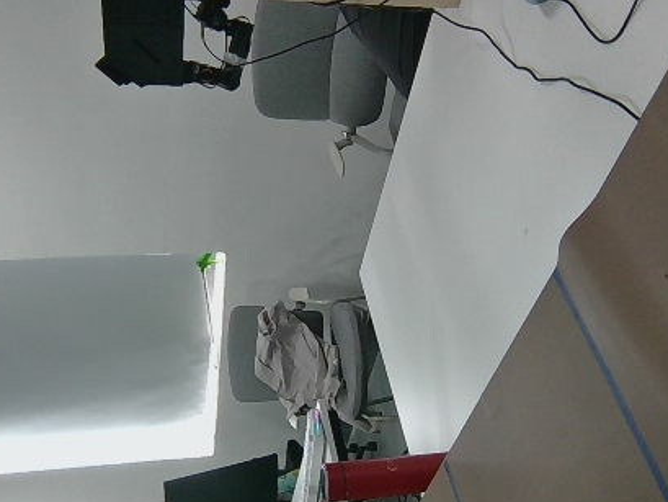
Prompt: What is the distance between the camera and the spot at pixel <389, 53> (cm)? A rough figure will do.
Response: Roughly 152 cm from the viewpoint.

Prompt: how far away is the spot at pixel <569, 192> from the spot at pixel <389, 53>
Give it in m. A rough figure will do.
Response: Somewhere around 0.70 m.

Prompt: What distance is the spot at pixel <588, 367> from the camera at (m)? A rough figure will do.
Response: Maybe 0.71 m.

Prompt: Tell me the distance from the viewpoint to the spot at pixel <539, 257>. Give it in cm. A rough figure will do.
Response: Roughly 100 cm.

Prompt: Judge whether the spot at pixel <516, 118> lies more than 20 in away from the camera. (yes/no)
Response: yes

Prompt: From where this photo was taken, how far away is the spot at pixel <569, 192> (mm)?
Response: Roughly 926 mm.

